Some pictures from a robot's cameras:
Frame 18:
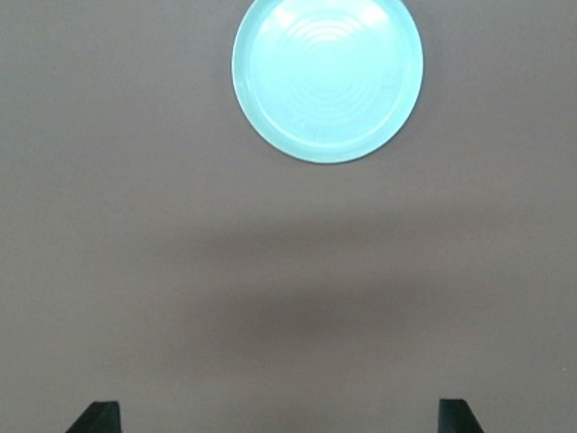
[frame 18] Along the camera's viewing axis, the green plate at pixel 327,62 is 0.527 meters out.
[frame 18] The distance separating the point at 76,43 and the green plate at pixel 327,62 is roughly 0.250 meters.
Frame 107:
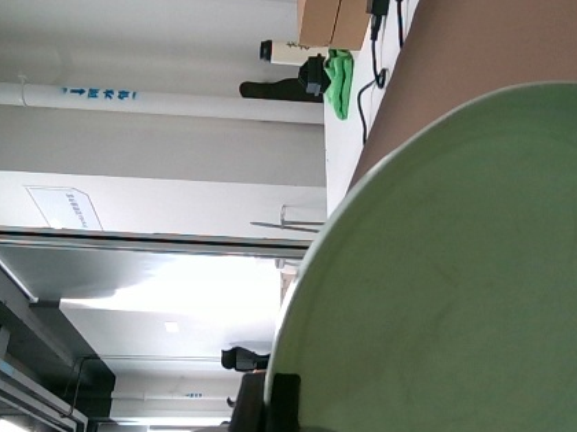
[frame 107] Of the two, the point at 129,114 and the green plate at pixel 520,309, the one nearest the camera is the green plate at pixel 520,309.
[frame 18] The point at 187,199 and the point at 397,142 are 0.225 meters apart.
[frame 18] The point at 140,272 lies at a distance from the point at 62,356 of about 0.139 meters.
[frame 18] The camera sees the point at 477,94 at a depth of 0.526 meters.
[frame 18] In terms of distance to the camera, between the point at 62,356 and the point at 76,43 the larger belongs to the point at 62,356.
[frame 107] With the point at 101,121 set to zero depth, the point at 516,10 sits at -2.631 meters.
